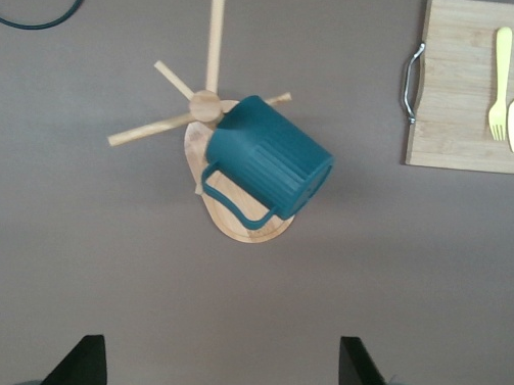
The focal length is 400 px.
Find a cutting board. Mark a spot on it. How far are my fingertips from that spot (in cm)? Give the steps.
Where the fingertips would meet: pixel (222, 360), depth ~ 16.4 cm
Cutting board: pixel (450, 137), depth ~ 58.8 cm
Forward = object depth - fingertip depth = 58.8 - 16.4 = 42.4 cm
Right of the fingertips ~ 31.3 cm
Down from the fingertips ~ -17.2 cm
Distance = sqrt(forward**2 + right**2 + down**2) = sqrt(42.4**2 + 31.3**2 + (-17.2)**2) = 55.4 cm
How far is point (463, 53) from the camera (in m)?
0.570
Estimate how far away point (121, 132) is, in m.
0.585
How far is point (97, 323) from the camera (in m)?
0.629
